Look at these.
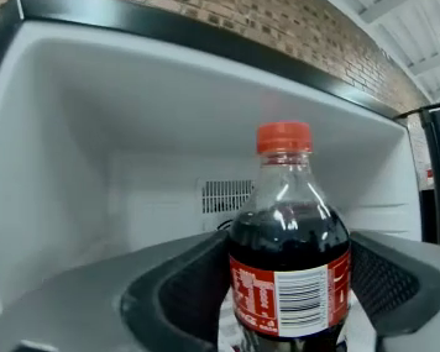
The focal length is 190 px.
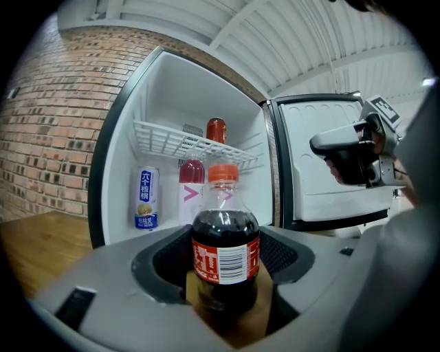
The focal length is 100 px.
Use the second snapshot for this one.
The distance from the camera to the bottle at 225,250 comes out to 0.078 m.
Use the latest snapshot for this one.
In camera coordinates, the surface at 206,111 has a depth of 0.368 m.
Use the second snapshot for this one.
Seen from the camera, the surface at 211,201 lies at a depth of 0.103 m.
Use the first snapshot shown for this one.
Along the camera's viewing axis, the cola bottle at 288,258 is 0.085 m out.
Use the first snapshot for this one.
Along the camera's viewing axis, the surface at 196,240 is 0.109 m out.
